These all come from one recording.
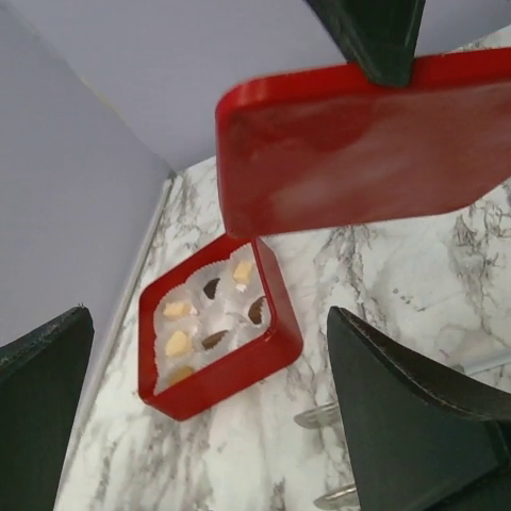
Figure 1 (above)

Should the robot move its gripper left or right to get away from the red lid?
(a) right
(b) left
b
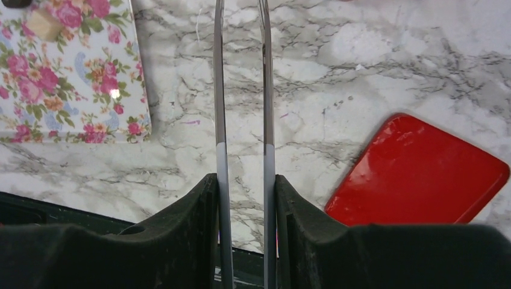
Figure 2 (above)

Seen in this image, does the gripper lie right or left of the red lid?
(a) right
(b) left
b
